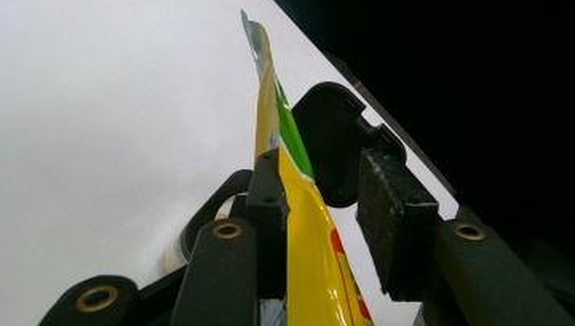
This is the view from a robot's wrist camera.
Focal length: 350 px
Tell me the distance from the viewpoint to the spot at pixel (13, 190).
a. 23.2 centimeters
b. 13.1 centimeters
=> a
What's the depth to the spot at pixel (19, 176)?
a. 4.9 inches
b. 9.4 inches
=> b
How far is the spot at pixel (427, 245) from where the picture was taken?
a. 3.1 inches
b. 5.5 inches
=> a
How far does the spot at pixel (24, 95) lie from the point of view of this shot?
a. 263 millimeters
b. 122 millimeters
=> a
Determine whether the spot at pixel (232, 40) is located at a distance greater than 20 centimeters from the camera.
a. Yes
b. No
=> a
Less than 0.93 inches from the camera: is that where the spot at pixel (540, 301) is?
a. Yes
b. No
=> b
